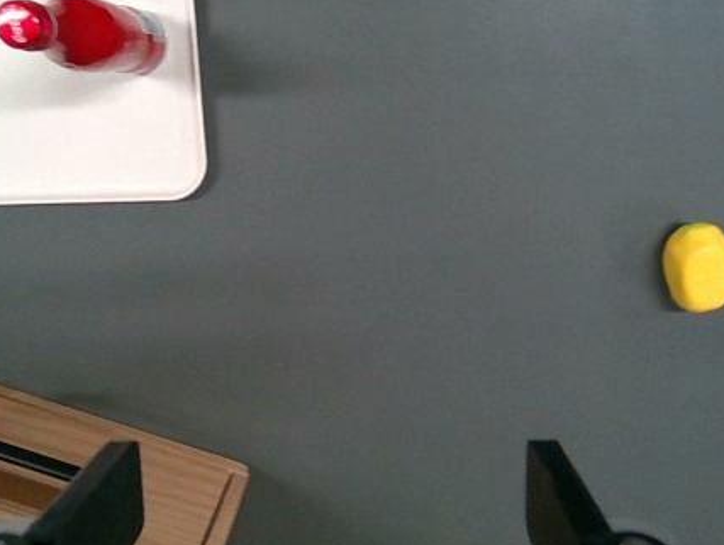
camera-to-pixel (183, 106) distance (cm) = 54.9
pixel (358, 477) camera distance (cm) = 64.8
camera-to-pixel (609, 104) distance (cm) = 54.3
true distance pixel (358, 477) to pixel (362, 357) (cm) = 12.6
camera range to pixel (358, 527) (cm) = 66.3
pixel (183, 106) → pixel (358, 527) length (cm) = 43.5
